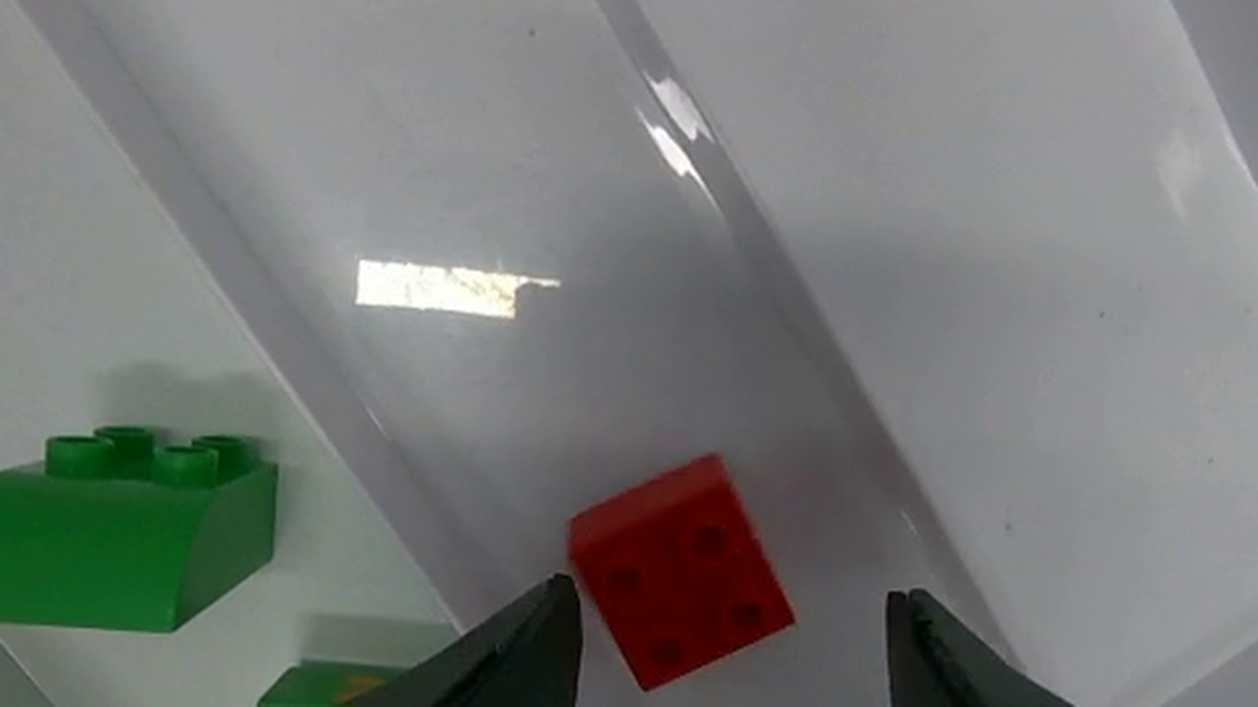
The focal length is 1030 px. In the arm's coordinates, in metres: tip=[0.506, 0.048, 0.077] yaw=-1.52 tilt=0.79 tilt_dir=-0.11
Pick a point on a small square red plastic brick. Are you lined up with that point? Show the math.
Small square red plastic brick: pixel (681, 571)
Going straight down, the gripper lands at: (710, 563)
Offset right in the image ≈ -0.005 m
Offset up in the image ≈ -0.002 m
Image right, in the arm's axes = (cos(yaw), sin(yaw)) = (cos(-1.52), sin(-1.52)) = (0.051, -0.999)
Image up, in the arm's axes = (-sin(yaw), cos(yaw)) = (0.999, 0.051)
Move = offset right × image right + offset up × image up = -0.005 × (0.051, -0.999) + (-0.002) × (0.999, 0.051) = (-0.002, 0.005) m
Goal = tip + move = (0.506, 0.048) + (-0.002, 0.005) = (0.504, 0.053) m
Distance to move = √((-0.002)² + 0.005²) = 0.005 m
Lined up (within 0.02 m)? 0.005 < 0.02, so yes
